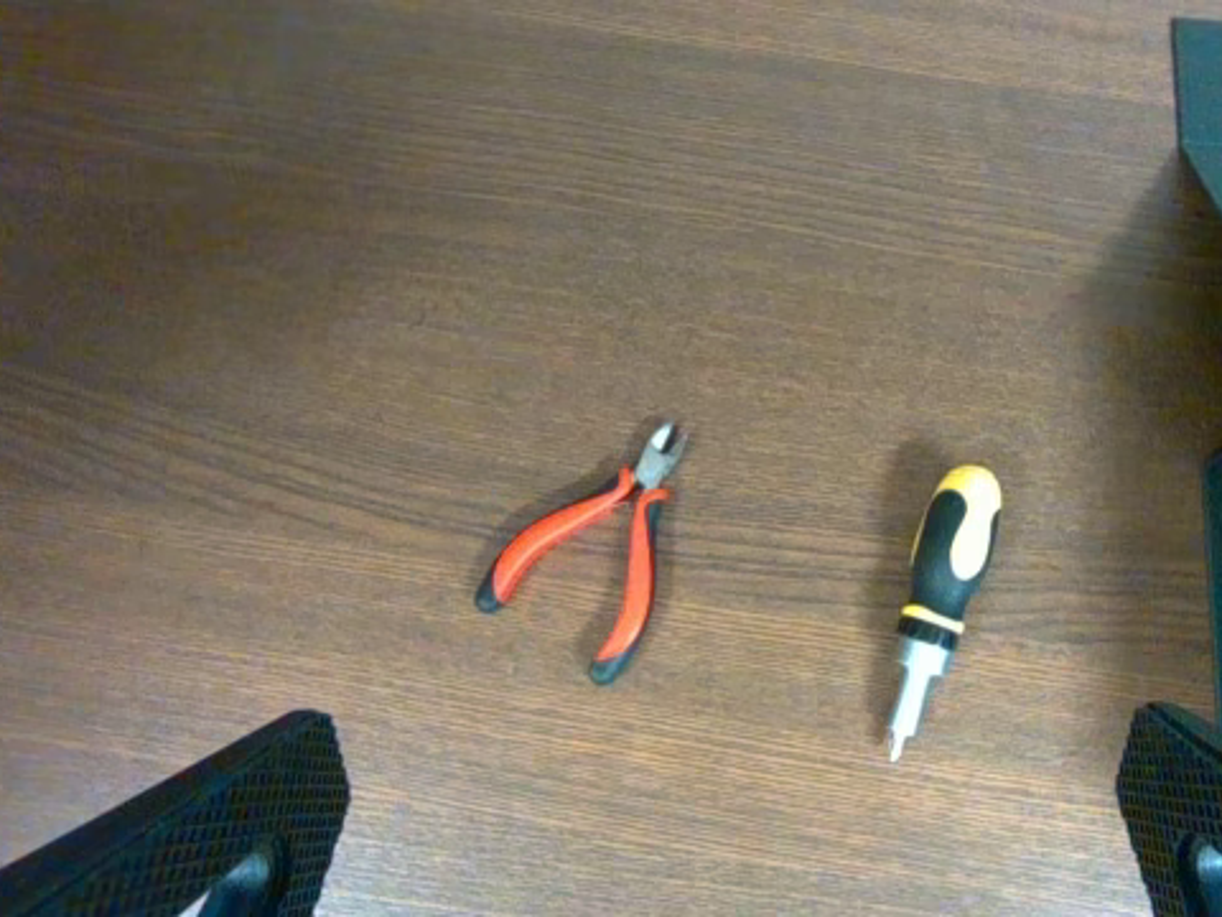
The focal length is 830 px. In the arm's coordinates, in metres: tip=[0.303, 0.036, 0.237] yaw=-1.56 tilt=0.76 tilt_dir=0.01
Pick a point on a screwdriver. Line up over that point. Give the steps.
Screwdriver: at (945, 599)
Where the gripper would land: (731, 726)
Offset right in the picture ≈ 0.082 m
Offset up in the picture ≈ 0.047 m
Picture right, in the arm's axes = (cos(yaw), sin(yaw)) = (cos(-1.56), sin(-1.56)) = (0.011, -1.000)
Picture up, in the arm's axes = (-sin(yaw), cos(yaw)) = (1.000, 0.011)
Move = offset right × picture right + offset up × picture up = 0.082 × (0.011, -1.000) + 0.047 × (1.000, 0.011) = (0.048, -0.081) m
New position = tip + move = (0.303, 0.036) + (0.048, -0.081) = (0.351, -0.045) m
Distance to move = √(0.048² + (-0.081)²) = 0.094 m
Lined up before the move (within 0.02 m)? 0.094 ≥ 0.02, so no
